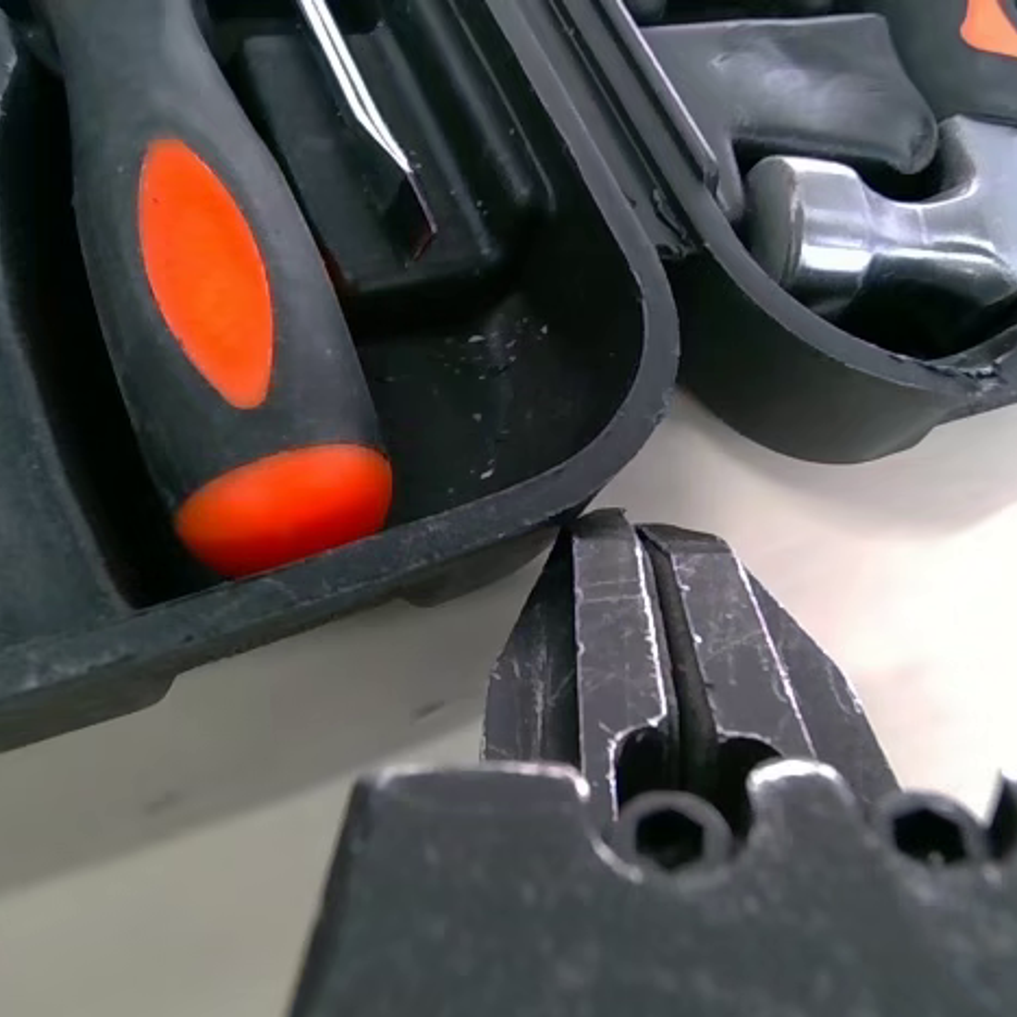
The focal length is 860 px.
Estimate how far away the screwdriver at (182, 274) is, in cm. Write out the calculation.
True size ~ 2.5 cm
Edge pixels: (97, 303), (309, 232)
Apparent size = sqrt((309 - 97)**2 + (303 - 232)**2) = 224 px
Distance from the camera = focal length * true size / apparent size = 860 * 2.5 / 224 = 9.6 cm
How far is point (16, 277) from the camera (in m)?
0.096
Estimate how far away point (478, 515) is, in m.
0.086
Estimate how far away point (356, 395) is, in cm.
9.8
